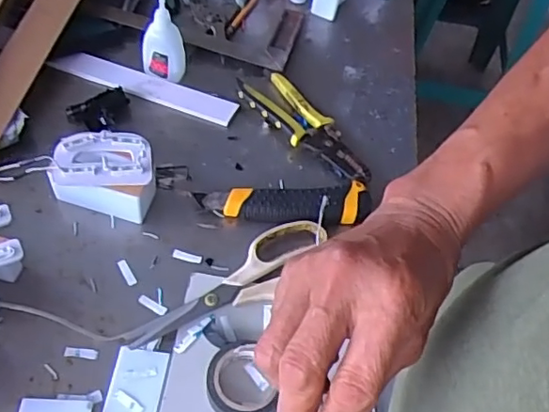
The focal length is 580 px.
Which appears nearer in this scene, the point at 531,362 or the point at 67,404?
the point at 531,362

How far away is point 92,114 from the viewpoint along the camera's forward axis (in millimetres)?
575

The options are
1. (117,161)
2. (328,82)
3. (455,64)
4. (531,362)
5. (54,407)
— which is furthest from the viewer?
(455,64)

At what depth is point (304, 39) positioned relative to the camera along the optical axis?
2.287 feet

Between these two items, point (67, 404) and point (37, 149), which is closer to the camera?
point (67, 404)

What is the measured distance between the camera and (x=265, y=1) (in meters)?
0.720

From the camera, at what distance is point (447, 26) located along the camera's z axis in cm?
186.9

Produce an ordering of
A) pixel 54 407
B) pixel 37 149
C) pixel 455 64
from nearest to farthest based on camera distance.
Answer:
1. pixel 54 407
2. pixel 37 149
3. pixel 455 64

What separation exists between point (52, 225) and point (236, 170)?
0.579 feet

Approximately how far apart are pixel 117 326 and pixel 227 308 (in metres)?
0.089

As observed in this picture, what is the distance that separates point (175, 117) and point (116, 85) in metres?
0.070

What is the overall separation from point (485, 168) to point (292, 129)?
29.1 centimetres

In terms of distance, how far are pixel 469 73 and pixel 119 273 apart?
5.463 ft

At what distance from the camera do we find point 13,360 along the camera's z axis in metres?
0.440

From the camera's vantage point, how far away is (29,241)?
19.62 inches

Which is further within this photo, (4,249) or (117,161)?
(117,161)

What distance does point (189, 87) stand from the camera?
2.014ft

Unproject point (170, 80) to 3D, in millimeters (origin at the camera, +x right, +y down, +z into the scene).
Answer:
(-110, -133, 614)

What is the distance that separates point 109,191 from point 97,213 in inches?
1.52

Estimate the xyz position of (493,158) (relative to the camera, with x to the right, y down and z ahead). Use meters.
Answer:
(0.121, -0.026, 0.320)

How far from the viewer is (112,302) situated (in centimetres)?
47.7

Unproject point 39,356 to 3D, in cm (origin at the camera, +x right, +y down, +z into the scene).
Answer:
(-18.0, 11.5, 44.4)

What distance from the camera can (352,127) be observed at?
0.617 meters
